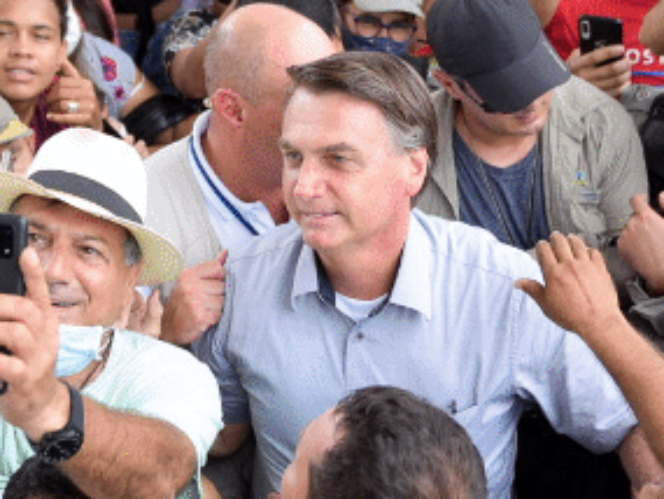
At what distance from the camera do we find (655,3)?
4.54 meters

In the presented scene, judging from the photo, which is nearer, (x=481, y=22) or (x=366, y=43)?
(x=481, y=22)

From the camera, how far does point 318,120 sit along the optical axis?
9.68 feet

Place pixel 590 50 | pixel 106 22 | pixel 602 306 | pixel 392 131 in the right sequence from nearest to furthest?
pixel 602 306, pixel 392 131, pixel 590 50, pixel 106 22

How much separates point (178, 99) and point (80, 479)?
2.73 m

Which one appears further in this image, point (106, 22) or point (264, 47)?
point (106, 22)

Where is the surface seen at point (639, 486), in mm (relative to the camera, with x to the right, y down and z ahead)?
(731, 562, 3001)

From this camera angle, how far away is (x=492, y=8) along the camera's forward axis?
3351mm

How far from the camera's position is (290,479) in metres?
2.29

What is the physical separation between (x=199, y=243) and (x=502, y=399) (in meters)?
0.97

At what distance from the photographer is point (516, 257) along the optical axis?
10.1 ft

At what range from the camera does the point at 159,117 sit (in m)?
4.57

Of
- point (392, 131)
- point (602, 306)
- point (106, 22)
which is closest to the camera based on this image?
point (602, 306)

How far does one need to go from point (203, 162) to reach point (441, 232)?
2.66ft

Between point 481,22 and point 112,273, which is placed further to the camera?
point 481,22

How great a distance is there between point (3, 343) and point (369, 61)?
4.43ft

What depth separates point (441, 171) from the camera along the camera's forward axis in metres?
3.63

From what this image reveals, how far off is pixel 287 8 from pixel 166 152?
528 millimetres

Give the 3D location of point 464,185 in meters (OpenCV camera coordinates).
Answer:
(0.37, -0.18, 3.62)

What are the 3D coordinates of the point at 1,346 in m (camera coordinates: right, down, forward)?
(-0.52, 0.15, 2.01)

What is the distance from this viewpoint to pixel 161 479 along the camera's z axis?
7.47 ft

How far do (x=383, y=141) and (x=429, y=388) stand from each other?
587 mm

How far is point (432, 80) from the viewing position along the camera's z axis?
182 inches
